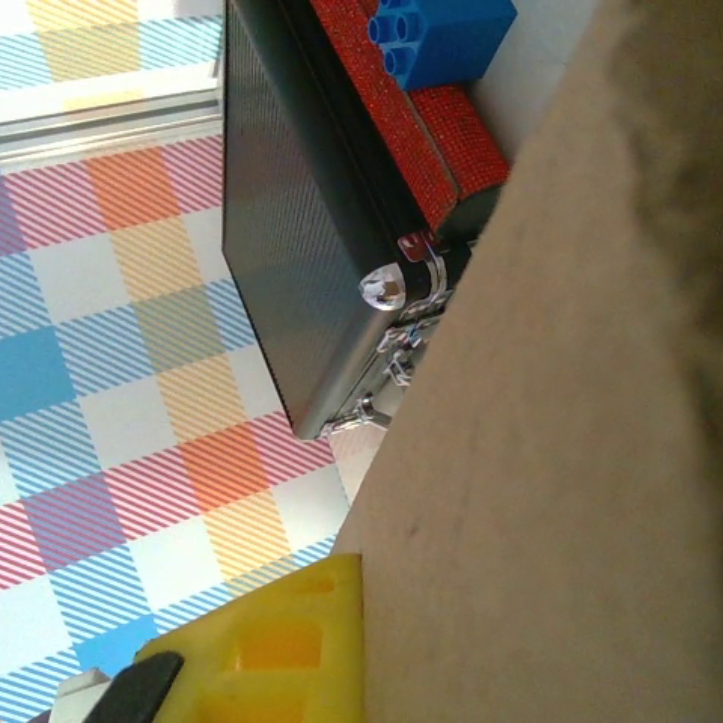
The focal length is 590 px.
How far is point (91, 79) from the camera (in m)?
0.599
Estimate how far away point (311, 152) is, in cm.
26.7
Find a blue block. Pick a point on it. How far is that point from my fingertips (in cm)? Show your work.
Where the fingertips would meet: at (367, 586), depth ≈ 9.3 cm
Blue block: at (433, 41), depth ≈ 21.1 cm
Ahead = object depth − fingertip depth = 21.1 − 9.3 = 11.8 cm
Right of the fingertips ≈ 2.6 cm
Down from the fingertips ≈ -15.0 cm
Distance = √(ahead² + right² + down²) = √(11.8² + 2.6² + (-15.0)²) = 19.3 cm
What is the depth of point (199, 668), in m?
0.061
